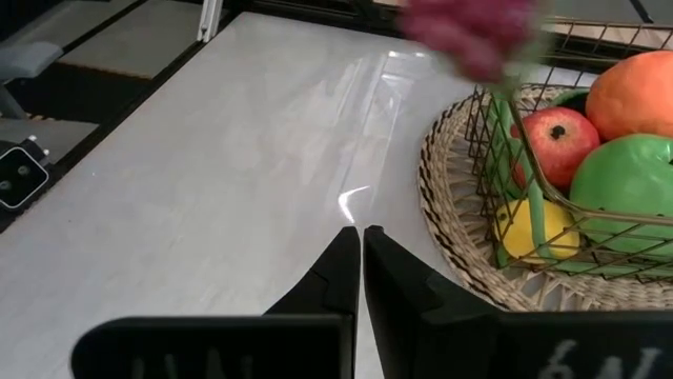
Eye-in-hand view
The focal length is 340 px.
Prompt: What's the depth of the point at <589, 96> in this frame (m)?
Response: 0.279 meters

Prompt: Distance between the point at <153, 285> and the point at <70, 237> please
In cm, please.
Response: 9.4 centimeters

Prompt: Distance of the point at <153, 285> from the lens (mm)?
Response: 265 millimeters

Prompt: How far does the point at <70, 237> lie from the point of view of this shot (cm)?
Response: 29.0 centimeters

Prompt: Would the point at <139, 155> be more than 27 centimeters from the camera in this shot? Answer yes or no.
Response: yes

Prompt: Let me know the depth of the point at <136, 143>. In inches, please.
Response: 14.4 inches

